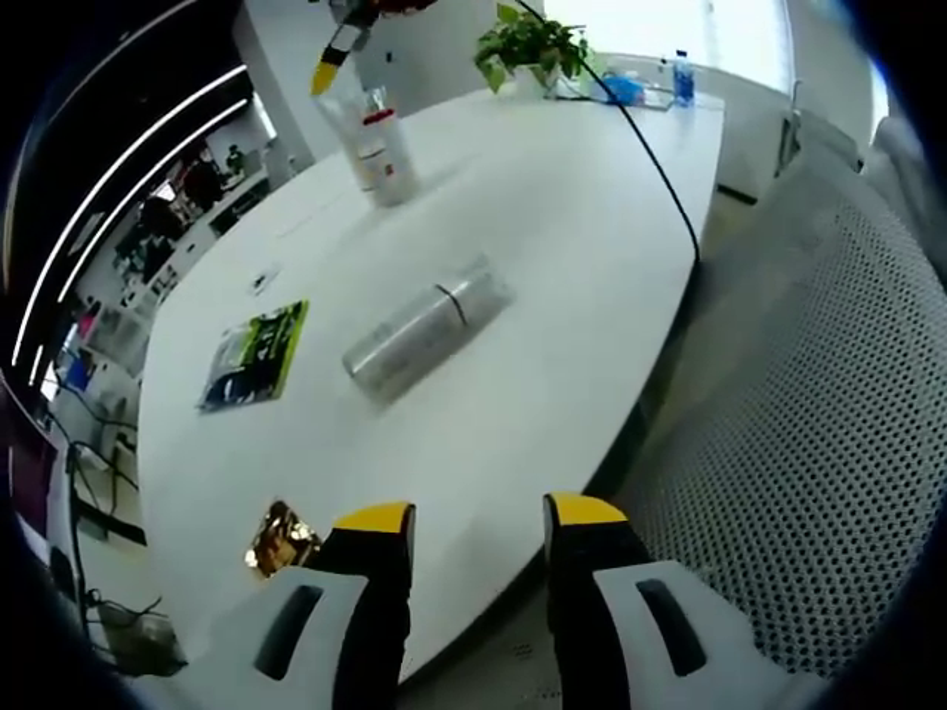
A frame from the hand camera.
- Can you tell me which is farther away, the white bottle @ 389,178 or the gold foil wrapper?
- the white bottle
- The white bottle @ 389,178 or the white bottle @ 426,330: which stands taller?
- the white bottle @ 389,178
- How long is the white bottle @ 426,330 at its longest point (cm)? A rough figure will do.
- approximately 12 centimeters
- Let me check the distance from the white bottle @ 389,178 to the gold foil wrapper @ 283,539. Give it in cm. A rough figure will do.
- approximately 40 centimeters
